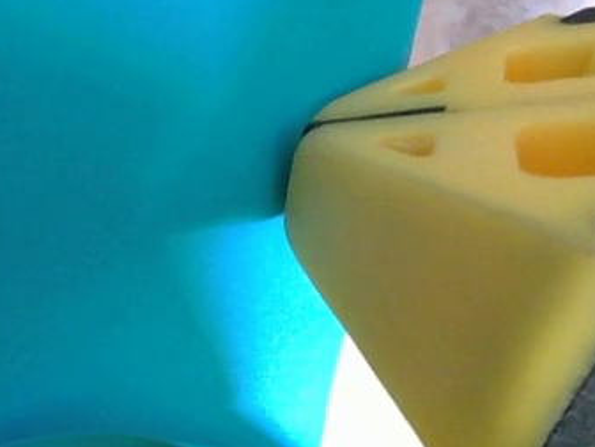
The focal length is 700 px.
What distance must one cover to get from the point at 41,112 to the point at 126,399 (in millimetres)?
33

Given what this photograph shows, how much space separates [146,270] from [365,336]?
0.079 ft

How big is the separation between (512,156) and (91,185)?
3.8 cm

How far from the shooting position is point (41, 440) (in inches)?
2.57

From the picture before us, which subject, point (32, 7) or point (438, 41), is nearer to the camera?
point (32, 7)

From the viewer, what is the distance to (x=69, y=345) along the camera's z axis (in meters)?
0.07

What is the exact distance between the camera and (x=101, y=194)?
0.207 ft

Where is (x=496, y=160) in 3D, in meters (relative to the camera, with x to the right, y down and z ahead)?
(0.018, -0.006, 0.063)

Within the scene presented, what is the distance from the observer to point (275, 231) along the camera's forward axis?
0.08m

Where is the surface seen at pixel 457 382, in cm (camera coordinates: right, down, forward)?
(1.5, 1.5, 6.4)

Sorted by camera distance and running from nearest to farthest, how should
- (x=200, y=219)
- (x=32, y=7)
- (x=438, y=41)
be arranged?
1. (x=32, y=7)
2. (x=200, y=219)
3. (x=438, y=41)

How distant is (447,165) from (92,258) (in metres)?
0.03

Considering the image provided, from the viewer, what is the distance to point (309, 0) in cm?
7.3

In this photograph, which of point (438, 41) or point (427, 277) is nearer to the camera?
point (427, 277)

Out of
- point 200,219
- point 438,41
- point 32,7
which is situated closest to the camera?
point 32,7

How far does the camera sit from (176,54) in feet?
0.21

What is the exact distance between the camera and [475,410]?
0.06 metres

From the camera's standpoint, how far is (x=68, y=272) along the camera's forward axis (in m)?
0.06

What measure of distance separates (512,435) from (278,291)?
0.118 ft

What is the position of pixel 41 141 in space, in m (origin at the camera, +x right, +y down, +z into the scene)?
(-0.021, -0.007, 0.057)

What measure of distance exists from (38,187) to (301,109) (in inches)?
1.25

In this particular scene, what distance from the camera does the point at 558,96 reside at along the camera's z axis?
2.78 inches

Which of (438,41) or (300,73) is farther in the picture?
(438,41)
